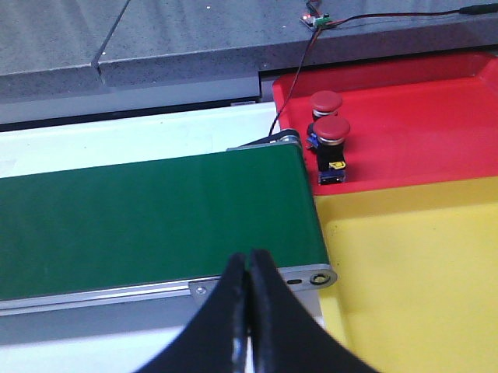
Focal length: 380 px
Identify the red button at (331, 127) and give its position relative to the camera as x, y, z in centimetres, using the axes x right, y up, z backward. (8.8, 5.2, -40.0)
